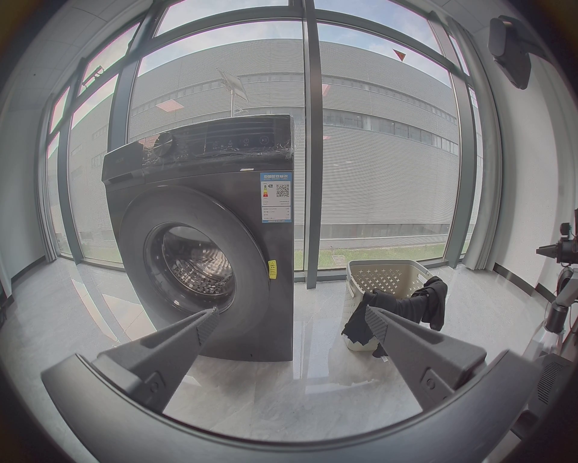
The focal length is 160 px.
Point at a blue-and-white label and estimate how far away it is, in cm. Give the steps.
Position in the image: (275, 187)
Opposite edges: (276, 173), (276, 222)
Size in the image = 222 - 173 = 49 px
Real size: about 10.6 cm
Depth = focal length * real size / size in the image = 160 * 10.6 / 49 = 34.6 cm
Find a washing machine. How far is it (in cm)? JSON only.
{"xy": [199, 198], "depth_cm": 28.7}
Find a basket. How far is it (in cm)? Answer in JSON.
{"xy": [400, 277], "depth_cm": 66.7}
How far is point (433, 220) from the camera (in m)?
1.064
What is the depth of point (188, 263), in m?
0.456
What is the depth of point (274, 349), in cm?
49.1
